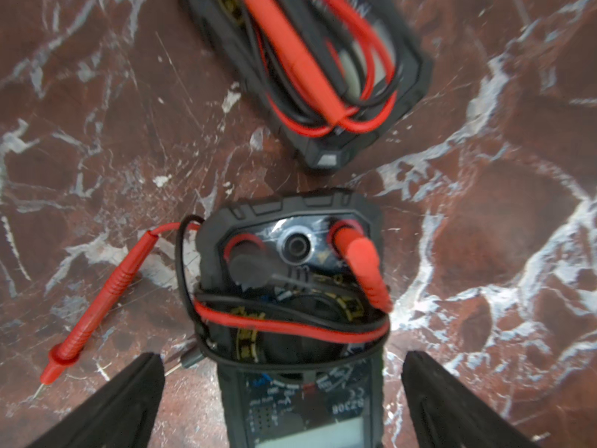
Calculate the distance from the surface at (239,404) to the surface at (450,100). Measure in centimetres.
16.4 centimetres
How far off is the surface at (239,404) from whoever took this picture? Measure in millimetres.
90 millimetres
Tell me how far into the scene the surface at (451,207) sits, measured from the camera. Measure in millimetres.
139 millimetres
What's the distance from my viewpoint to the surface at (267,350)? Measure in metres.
0.088 metres
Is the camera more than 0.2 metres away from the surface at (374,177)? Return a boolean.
false
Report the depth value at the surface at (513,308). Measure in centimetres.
14.6 centimetres
